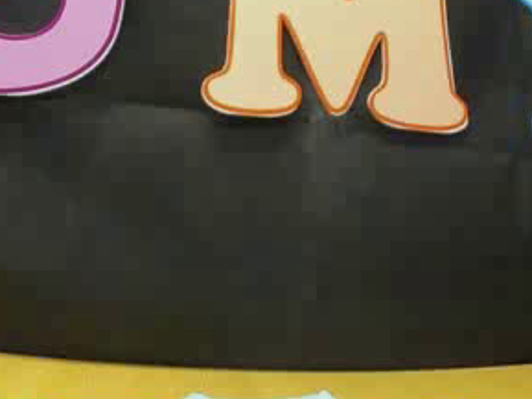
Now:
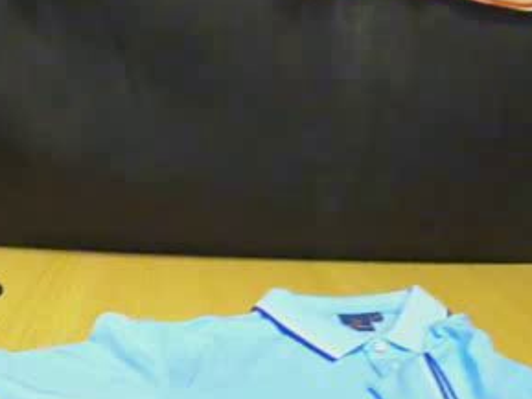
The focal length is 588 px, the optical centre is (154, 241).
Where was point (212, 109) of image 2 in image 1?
[149, 231]
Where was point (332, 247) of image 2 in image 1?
[255, 358]
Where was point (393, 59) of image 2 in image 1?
[316, 187]
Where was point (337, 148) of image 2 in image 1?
[262, 266]
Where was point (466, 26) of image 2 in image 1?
[388, 151]
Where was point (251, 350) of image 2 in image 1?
out of view
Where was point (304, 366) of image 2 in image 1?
out of view
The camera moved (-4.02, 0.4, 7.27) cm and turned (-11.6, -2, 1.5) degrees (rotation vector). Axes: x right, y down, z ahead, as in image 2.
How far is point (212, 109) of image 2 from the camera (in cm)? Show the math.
Match in image 1: (149, 231)
Lens distortion: too large to triangulate
Estimated depth: about 54.1 cm
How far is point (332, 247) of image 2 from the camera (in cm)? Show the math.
Match in image 1: (255, 358)
Lens distortion: too large to triangulate
Estimated depth: about 58.9 cm
